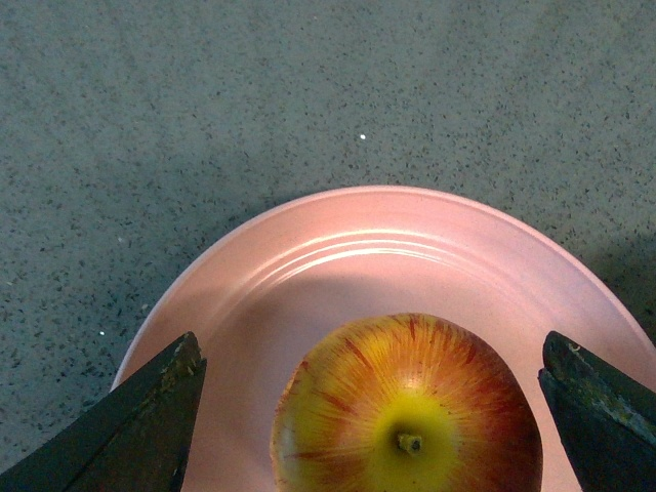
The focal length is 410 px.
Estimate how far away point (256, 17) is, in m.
0.280
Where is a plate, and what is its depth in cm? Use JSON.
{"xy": [337, 246], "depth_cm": 18.1}
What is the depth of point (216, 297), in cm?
16.4
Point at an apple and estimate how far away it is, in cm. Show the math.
Position in the image: (410, 409)
Edge pixels: (279, 402), (527, 402)
Apparent size = 527 - 279 = 248 px
True size ≈ 6.4 cm
Depth = focal length · true size / apparent size = 410 · 6.4 / 248 = 10.6 cm
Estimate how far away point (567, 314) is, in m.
0.165
